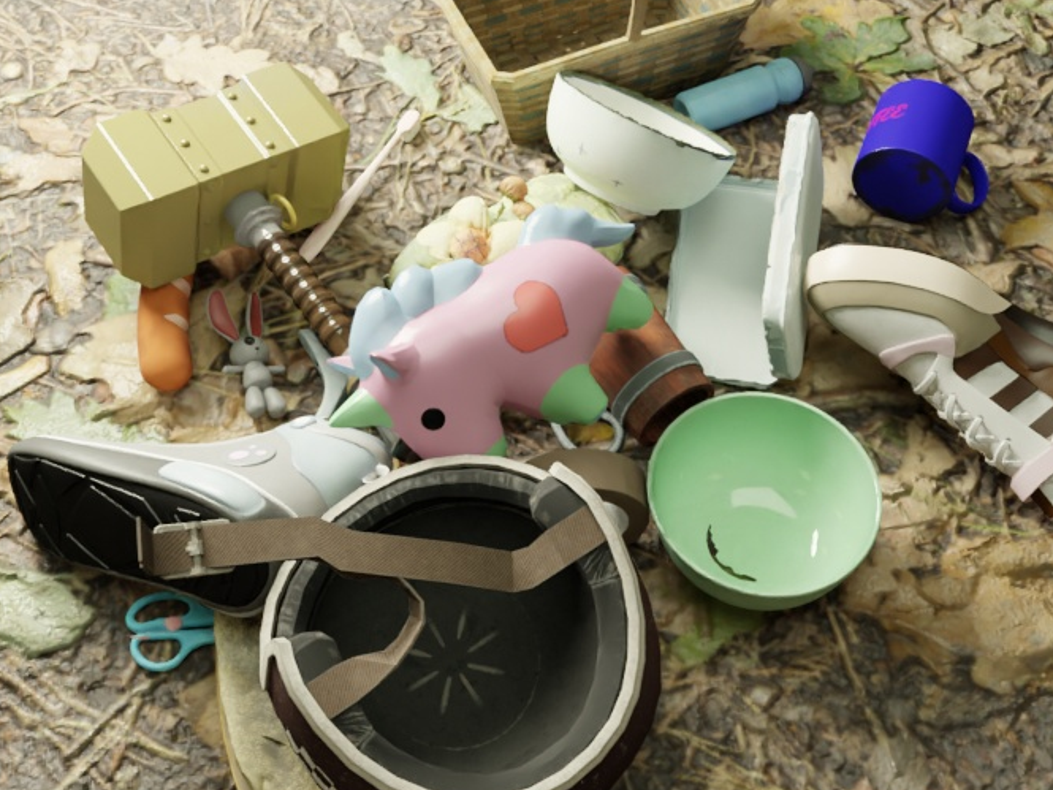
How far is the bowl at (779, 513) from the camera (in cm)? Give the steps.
Edge pixels: (647, 497), (881, 497)
Physical span ≈ 15.5 cm
Span in pixels = 881 - 647 = 234 px
Focal length ≈ 1450 px
Depth = focal length × physical span / span in pixels = 1450 × 15.5 / 234 = 96.0 cm
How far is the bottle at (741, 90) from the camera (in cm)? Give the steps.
Edge pixels: (679, 111), (807, 65)
Physical span ≈ 11.6 cm
Span in pixels = √((807 - 679)² + (111 - 65)²) = 136 px
Depth = focal length × physical span / span in pixels = 1450 × 11.6 / 136 = 123.7 cm
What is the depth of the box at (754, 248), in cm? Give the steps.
Edge pixels: (798, 112), (763, 387)
Physical span ≈ 20.9 cm
Span in pixels = √((798 - 763)² + (387 - 112)²) = 277 px
Depth = focal length × physical span / span in pixels = 1450 × 20.9 / 277 = 109.4 cm
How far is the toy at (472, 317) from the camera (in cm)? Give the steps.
Edge pixels: (330, 418), (653, 311)
Physical span ≈ 22.3 cm
Span in pixels = √((653 - 330)² + (418 - 311)²) = 340 px
Depth = focal length × physical span / span in pixels = 1450 × 22.3 / 340 = 95.1 cm
